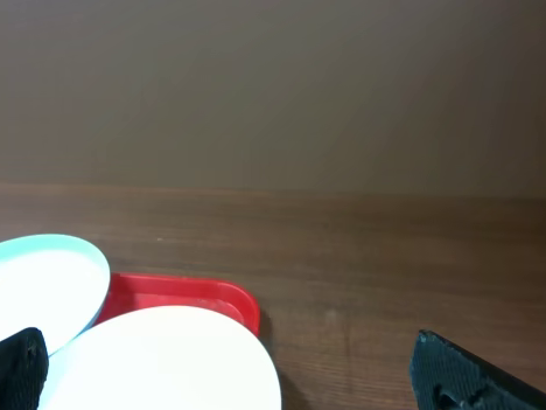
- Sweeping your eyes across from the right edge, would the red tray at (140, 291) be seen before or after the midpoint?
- After
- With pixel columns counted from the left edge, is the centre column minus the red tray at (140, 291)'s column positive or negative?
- Positive
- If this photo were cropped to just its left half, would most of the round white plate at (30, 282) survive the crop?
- Yes
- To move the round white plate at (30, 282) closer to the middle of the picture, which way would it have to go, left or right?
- Right
